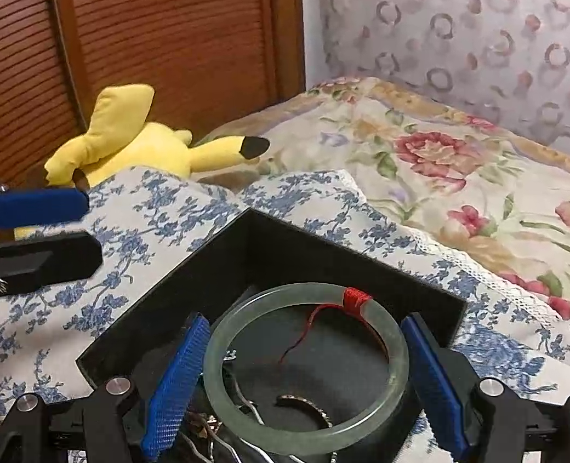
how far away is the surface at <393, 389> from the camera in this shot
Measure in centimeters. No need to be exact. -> 9 centimeters
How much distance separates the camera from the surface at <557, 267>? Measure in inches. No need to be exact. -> 21 inches
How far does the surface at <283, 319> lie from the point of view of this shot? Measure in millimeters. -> 200 millimeters
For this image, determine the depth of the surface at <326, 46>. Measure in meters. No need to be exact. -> 1.96 meters
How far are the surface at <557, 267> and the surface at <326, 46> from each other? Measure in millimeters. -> 1942 millimeters
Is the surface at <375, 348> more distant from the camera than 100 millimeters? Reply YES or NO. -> YES
